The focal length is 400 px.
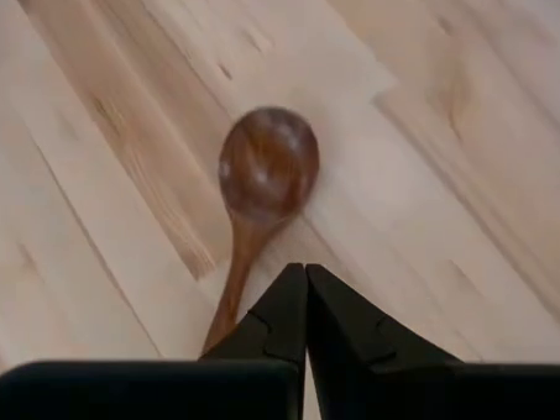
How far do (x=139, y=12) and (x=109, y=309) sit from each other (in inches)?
8.22

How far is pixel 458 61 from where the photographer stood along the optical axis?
0.823ft

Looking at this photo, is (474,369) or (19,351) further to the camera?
(19,351)

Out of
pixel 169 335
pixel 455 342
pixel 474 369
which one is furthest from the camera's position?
pixel 169 335

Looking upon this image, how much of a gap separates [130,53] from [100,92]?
0.034m

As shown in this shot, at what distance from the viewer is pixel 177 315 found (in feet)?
0.815

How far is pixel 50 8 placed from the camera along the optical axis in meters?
0.298

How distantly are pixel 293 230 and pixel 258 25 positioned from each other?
142mm

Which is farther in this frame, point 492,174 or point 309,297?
point 492,174

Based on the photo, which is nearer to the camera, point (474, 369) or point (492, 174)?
point (474, 369)

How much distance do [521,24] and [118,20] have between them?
0.881ft

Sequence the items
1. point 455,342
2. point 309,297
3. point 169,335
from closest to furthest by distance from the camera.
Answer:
point 309,297 < point 455,342 < point 169,335

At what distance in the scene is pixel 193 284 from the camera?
25.0cm

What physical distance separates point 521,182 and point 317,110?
12.6cm

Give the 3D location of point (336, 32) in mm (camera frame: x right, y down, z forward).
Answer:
(37, -116, 264)

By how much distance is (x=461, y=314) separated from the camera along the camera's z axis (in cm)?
22.8

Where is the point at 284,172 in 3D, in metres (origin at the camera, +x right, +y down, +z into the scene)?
(0.003, -0.021, 0.231)

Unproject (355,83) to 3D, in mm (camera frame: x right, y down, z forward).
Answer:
(47, -80, 257)

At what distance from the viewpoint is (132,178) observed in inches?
10.51

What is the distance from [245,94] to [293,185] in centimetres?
7.7

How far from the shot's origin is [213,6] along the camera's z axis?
11.00 inches

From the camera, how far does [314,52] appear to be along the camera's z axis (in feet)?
0.867

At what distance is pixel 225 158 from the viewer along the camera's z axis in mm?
240
